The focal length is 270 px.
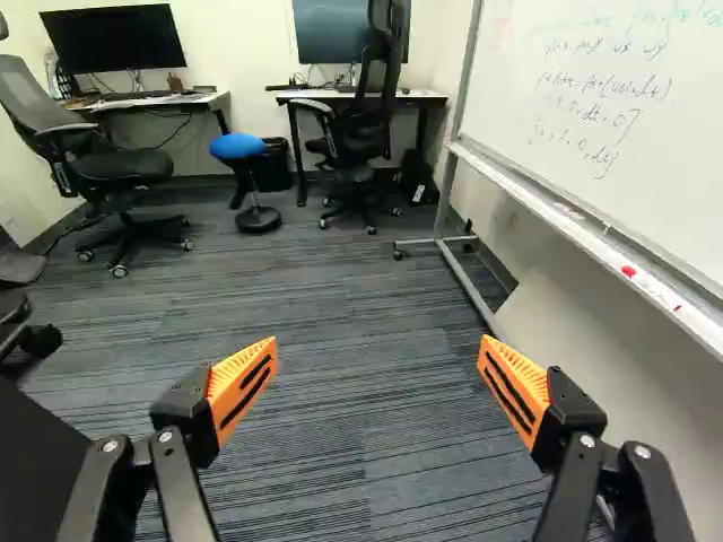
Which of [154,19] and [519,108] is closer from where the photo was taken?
[519,108]

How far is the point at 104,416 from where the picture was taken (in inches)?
37.24

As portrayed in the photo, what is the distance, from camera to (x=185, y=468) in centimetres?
9.3

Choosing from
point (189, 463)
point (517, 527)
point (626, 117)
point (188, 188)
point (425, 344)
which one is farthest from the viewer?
point (188, 188)

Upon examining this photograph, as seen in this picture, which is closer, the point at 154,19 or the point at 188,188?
the point at 154,19

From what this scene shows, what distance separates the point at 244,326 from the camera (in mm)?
1279

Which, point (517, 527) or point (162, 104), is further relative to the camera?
point (162, 104)

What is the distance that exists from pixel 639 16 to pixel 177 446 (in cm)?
95.7

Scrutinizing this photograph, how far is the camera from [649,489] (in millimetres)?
83

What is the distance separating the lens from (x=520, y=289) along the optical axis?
45.68 inches

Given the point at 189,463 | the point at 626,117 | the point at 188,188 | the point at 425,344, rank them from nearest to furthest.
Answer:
the point at 189,463 < the point at 626,117 < the point at 425,344 < the point at 188,188

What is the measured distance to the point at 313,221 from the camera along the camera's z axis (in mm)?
2072

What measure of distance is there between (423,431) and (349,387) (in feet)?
1.02

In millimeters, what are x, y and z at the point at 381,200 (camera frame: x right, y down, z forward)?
(88, -728, 2373)

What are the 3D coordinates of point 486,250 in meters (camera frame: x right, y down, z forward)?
(0.716, -0.203, 1.669)

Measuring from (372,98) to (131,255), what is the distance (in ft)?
5.81

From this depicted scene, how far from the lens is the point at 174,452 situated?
0.10 meters

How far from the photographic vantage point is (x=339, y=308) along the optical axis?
1.38 meters

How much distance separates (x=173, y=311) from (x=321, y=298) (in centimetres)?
73.8

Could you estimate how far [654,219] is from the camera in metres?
0.53

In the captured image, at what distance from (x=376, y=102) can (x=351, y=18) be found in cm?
78.0

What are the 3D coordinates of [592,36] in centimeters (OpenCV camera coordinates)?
(52.8, -58.7, 61.6)

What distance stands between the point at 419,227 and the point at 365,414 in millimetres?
1437
